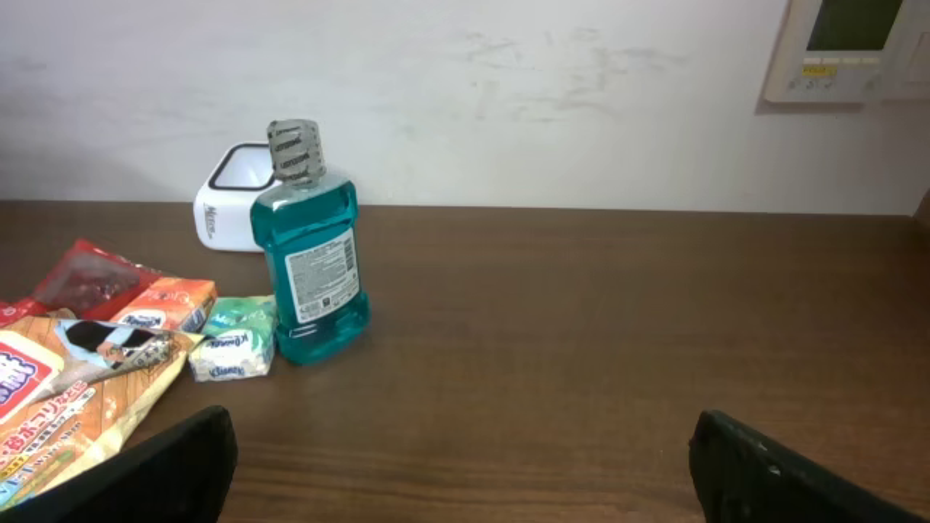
Does the orange packet at (x=172, y=305) lie left or right of the jaws? Answer in a sentence.
Answer: The side of the gripper that the orange packet at (x=172, y=305) is on is the left.
Does the red snack packet at (x=95, y=281) lie left or right of the jaws? Answer in a sentence.
Answer: The side of the gripper that the red snack packet at (x=95, y=281) is on is the left.
remaining TCP advance to the orange packet at (x=172, y=305)? Give it in inches. Answer in a sentence.
Answer: Counting only the direction the gripper points, the orange packet at (x=172, y=305) is ahead of the jaw tips by 10.0 inches.
How far is the red snack packet at (x=95, y=281) in front of your fingers, counting only the direction they point? Give it in inches. Answer in a sentence.
Answer: Along the gripper's pointing direction, the red snack packet at (x=95, y=281) lies ahead of the fingertips by 11.1 inches.
